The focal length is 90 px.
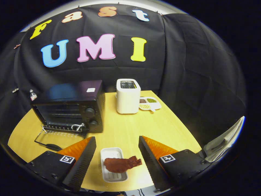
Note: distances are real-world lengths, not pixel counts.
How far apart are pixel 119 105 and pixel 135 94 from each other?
107 millimetres

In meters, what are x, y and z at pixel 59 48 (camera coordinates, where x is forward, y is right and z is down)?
(0.495, -0.632, -0.563)

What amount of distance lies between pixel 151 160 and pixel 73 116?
0.419 m

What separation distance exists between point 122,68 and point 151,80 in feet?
1.212

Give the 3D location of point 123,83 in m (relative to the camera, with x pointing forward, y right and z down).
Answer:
(0.500, -0.039, -0.095)

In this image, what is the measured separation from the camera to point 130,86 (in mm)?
459

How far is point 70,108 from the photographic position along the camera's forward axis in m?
0.368

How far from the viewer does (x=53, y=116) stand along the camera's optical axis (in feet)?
1.093

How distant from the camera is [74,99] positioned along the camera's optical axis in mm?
246

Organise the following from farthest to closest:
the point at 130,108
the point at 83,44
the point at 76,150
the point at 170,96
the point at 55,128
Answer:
the point at 170,96 > the point at 83,44 > the point at 130,108 > the point at 55,128 > the point at 76,150

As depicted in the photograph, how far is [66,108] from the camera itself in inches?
14.28

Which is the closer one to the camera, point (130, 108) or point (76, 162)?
point (76, 162)

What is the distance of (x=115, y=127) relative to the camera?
37.0 centimetres

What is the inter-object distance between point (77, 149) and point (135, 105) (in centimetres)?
38.5

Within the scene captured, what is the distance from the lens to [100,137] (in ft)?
1.010

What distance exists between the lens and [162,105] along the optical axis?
0.540 meters

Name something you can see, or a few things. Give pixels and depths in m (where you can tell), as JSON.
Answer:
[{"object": "small white rectangular tray", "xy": [115, 177]}, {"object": "white pop-up toaster", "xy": [127, 95], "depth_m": 0.419}, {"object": "black toaster oven", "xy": [70, 107]}, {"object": "small bottle", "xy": [32, 95]}, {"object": "wooden table", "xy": [127, 128], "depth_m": 0.370}, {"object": "white divided dish", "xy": [149, 103], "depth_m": 0.533}]

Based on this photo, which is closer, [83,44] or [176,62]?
[83,44]
